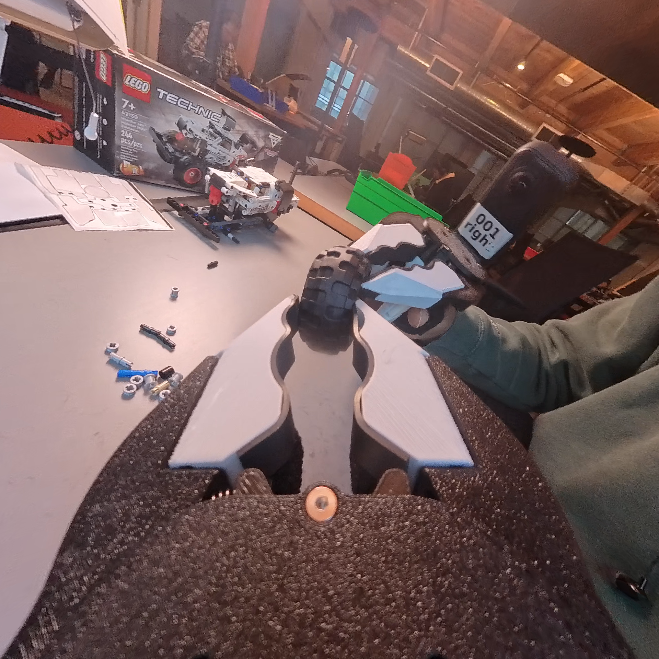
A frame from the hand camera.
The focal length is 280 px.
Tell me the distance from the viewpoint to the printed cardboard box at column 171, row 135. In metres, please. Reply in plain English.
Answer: The printed cardboard box at column 171, row 135 is at a depth of 0.401 m.
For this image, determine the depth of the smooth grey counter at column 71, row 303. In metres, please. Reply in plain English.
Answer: Relative to the camera, the smooth grey counter at column 71, row 303 sits at a depth of 0.218 m.
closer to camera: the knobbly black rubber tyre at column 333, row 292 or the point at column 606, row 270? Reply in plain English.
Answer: In this photo, of the knobbly black rubber tyre at column 333, row 292 and the point at column 606, row 270, the one closer to the camera is the knobbly black rubber tyre at column 333, row 292.
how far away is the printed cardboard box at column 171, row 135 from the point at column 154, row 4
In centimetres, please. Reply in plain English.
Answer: The estimated distance from the printed cardboard box at column 171, row 135 to the point at column 154, row 4 is 475.0 cm.
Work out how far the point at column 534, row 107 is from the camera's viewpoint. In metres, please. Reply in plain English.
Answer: The distance from the camera to the point at column 534, row 107 is 4.951 m.
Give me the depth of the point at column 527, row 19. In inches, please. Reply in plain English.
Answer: The point at column 527, row 19 sits 109.4 in from the camera.
